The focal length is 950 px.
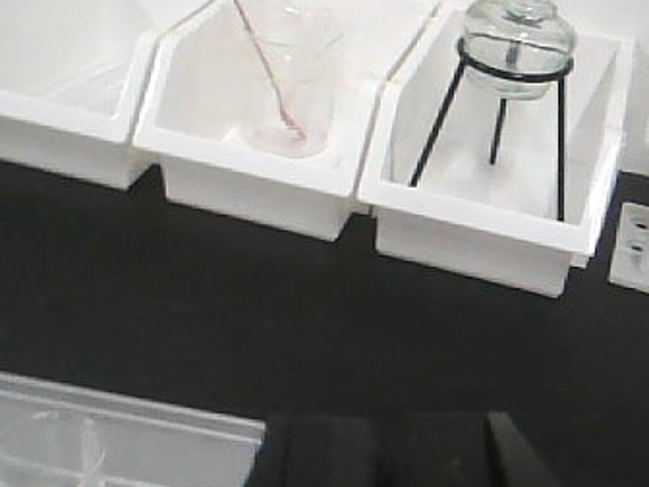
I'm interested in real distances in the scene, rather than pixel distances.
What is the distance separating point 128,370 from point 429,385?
16.8 cm

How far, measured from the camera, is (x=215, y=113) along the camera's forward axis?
28.63 inches

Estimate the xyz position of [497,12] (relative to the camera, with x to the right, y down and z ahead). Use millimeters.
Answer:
(114, -152, 622)

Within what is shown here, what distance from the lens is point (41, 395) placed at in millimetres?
509

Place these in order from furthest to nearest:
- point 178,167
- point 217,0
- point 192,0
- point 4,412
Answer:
1. point 192,0
2. point 217,0
3. point 178,167
4. point 4,412

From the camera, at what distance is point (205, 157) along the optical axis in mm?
631

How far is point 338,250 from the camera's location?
25.48 inches

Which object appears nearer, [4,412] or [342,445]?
[342,445]

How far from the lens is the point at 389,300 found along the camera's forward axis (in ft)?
1.99

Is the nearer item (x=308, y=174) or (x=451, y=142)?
(x=308, y=174)

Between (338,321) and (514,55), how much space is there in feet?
0.69

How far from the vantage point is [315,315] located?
588 millimetres

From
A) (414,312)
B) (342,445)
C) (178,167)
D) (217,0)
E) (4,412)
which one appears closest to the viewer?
(342,445)

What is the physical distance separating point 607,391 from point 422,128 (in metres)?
0.23

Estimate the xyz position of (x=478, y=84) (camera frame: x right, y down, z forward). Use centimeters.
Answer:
(10.3, -10.7, 63.5)

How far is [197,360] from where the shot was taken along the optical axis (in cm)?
54.7

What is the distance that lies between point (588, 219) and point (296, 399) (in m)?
0.21

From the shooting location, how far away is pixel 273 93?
74.3cm

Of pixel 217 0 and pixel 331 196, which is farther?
pixel 217 0

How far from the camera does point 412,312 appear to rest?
0.60 metres

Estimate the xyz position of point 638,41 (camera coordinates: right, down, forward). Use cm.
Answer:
(24.2, -15.6, 72.4)

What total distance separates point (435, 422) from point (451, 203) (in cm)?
49.0

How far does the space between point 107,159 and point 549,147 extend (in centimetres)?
34.1
